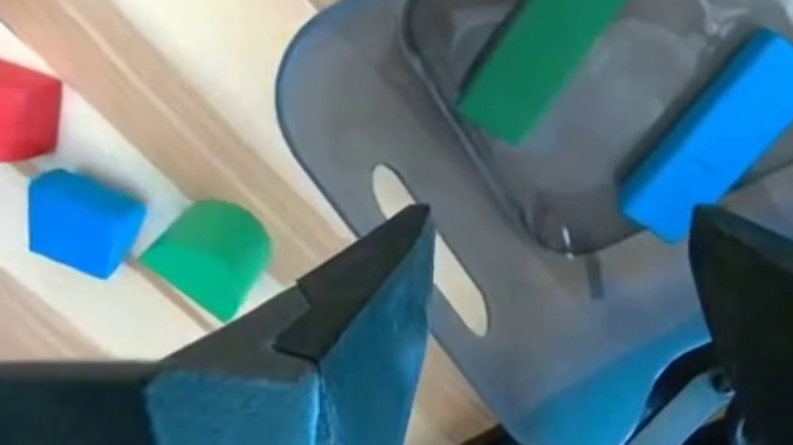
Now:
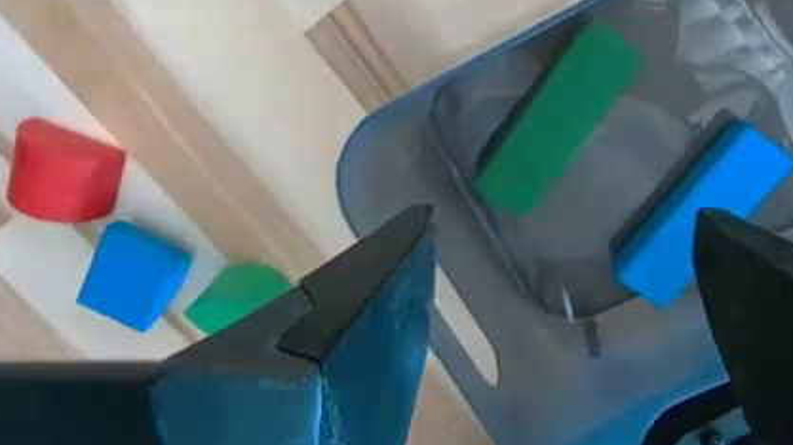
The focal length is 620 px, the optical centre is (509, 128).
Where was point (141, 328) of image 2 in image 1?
[102, 275]
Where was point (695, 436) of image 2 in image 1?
[706, 378]
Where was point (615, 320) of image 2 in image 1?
[620, 256]
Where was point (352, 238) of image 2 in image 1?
[325, 172]
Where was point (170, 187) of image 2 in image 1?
[116, 119]
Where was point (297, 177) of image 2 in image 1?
[258, 105]
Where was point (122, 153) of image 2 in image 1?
[57, 81]
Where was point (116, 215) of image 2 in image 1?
[60, 155]
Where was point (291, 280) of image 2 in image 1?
[261, 219]
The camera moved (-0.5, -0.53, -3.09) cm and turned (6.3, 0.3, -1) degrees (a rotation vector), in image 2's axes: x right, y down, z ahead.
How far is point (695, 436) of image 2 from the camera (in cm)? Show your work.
In image 1: (706, 378)
Lens distortion: small
Without the rotation = (706, 378) rotated by (-6.3, -0.3, 1) degrees = (708, 464)
Disparity in y = 464 − 436 = 28 px
Pixels from centre = 464 − 128 = 336 px
Depth = (focal length × move down − pixels from centre × move ahead) ÷ disparity = (620 × (-0.53) − 336 × (-3.09)) ÷ 28 = (-328.6 − (-1038.24)) ÷ 28 = 709.64 ÷ 28 = 25.3 cm
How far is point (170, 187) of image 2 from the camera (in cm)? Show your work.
In image 1: (116, 119)
Lens distortion: small
Without the rotation = (116, 119) rotated by (-6.3, -0.3, 1) degrees = (110, 180)
Disparity in x = 110 − 170 = -60 px
Pixels from centre = 110 − 509 = -399 px
Depth = (focal length × move right − pixels from centre × move ahead) ÷ disparity = (620 × (-0.5) − (-399) × (-3.09)) ÷ (-60) = (-310 − 1232.91) ÷ (-60) = -1542.91 ÷ (-60) = 25.7 cm
